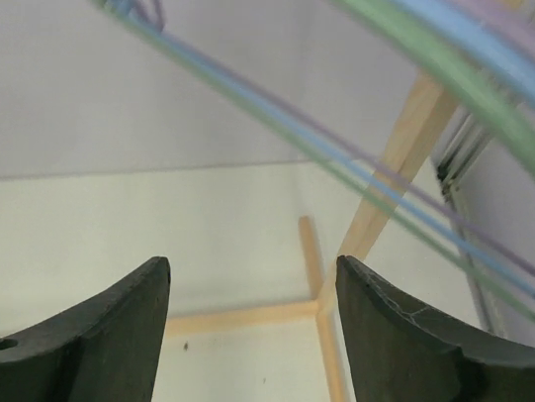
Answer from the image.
How far away does the wooden rack @ (234, 320) sit from the point where this was shot, in cm? Number only. 56.2
In order to align with the wooden rack @ (234, 320), should the arm translate left or right? left
